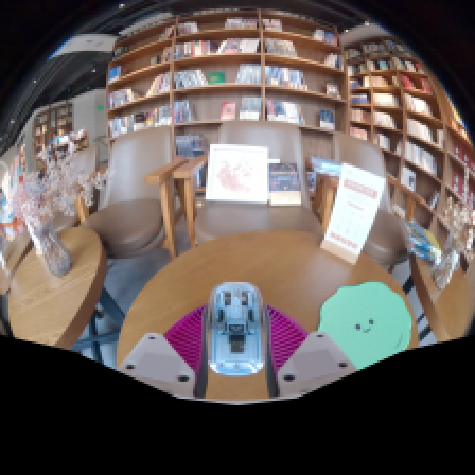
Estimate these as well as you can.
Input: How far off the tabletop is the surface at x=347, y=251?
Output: 0.020 m
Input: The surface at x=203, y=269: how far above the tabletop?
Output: 0.000 m
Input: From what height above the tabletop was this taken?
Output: 0.283 m
